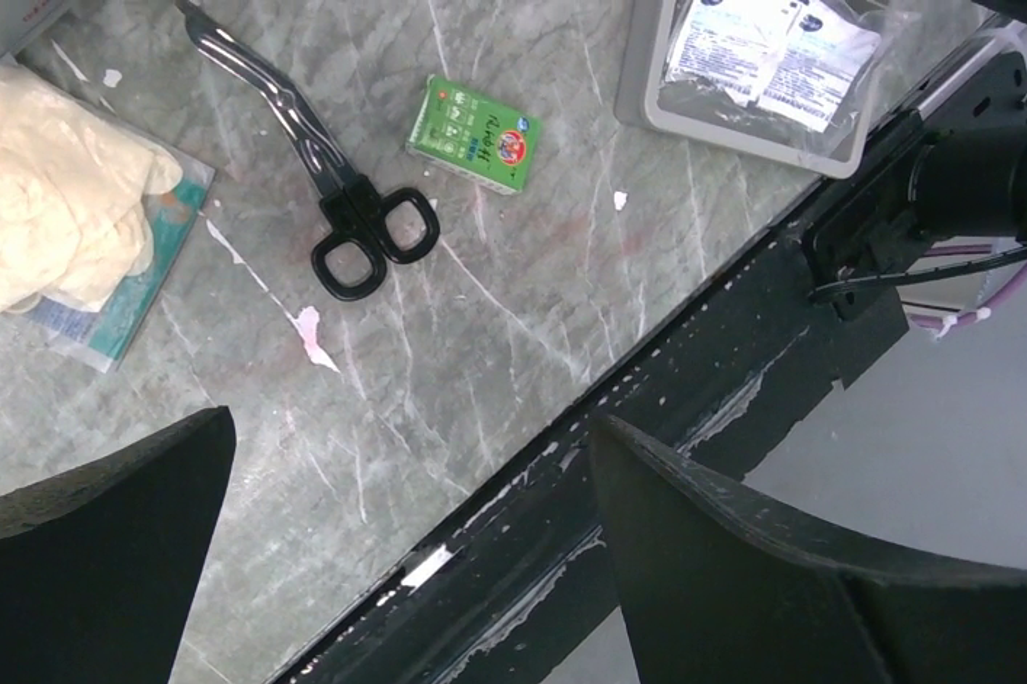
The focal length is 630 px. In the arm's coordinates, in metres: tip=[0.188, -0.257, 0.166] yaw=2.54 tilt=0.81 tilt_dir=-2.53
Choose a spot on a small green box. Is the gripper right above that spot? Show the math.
Small green box: at (475, 137)
Spot straight below the gripper: (307, 344)
Gap right in the image ≈ 0.072 m
Gap up in the image ≈ 0.094 m
Image right, in the arm's axes = (cos(yaw), sin(yaw)) = (cos(2.54), sin(2.54)) = (-0.824, 0.566)
Image up, in the arm's axes = (-sin(yaw), cos(yaw)) = (-0.566, -0.824)
Move = gap right * image right + gap up * image up = 0.072 * (-0.824, 0.566) + 0.094 * (-0.566, -0.824) = (-0.113, -0.037) m
New position = tip + move = (0.188, -0.257) + (-0.113, -0.037) = (0.075, -0.294) m
Distance to move = sqrt((-0.113)^2 + (-0.037)^2) = 0.119 m
Lined up (within 0.02 m)? 0.119 >= 0.02, so no
